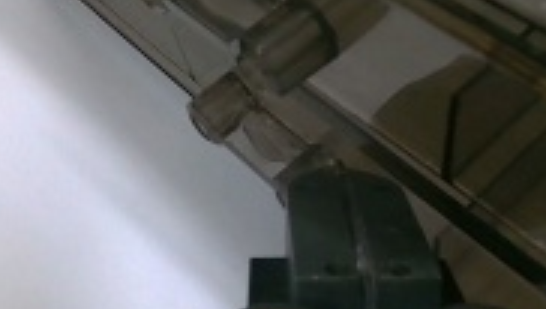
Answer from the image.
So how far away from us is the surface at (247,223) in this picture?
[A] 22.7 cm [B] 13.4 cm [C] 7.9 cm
B

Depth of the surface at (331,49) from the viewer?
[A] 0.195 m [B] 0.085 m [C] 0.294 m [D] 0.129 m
B

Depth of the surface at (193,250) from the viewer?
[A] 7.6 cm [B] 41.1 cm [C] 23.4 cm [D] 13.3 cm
D

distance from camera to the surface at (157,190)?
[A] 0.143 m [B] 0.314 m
A

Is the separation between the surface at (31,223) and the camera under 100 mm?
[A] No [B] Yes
A

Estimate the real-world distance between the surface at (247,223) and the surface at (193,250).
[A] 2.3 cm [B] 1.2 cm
B

